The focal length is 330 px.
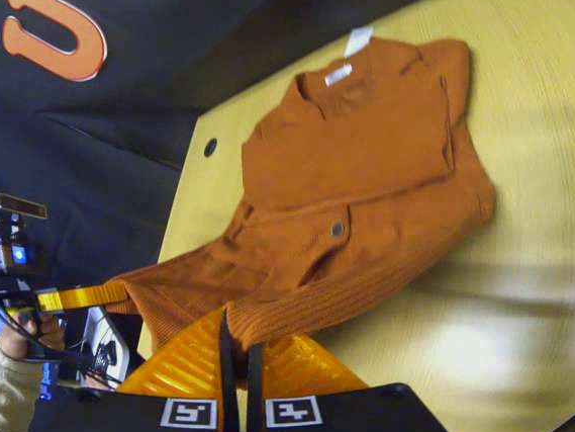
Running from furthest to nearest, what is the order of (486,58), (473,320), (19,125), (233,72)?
(19,125) > (233,72) > (486,58) > (473,320)

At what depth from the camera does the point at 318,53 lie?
0.560m

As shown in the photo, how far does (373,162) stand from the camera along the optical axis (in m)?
0.384

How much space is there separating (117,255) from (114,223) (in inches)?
6.55

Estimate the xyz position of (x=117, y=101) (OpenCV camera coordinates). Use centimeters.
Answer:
(-42.8, -32.1, 69.6)

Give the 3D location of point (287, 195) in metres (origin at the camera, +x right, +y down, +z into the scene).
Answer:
(0.000, -0.034, 0.482)

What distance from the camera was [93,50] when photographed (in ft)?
1.561

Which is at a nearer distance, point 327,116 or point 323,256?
point 323,256

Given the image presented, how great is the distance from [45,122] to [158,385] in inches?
43.19

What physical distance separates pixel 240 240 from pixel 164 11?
1.494ft

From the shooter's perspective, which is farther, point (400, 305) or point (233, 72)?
point (233, 72)

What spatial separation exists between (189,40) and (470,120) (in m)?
0.478

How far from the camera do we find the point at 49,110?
0.701m

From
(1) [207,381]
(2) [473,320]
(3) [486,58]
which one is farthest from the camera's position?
(3) [486,58]

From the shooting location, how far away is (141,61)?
1.732 ft

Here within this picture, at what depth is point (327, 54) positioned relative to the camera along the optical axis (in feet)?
1.778

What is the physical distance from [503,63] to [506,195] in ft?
0.609

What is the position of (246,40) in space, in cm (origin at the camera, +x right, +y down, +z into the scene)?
(-6.5, -35.0, 49.8)

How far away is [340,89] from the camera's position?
48.8cm

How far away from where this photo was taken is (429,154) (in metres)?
0.326

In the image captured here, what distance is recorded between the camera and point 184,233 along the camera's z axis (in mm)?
756

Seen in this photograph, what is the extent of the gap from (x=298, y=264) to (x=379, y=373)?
19.6cm
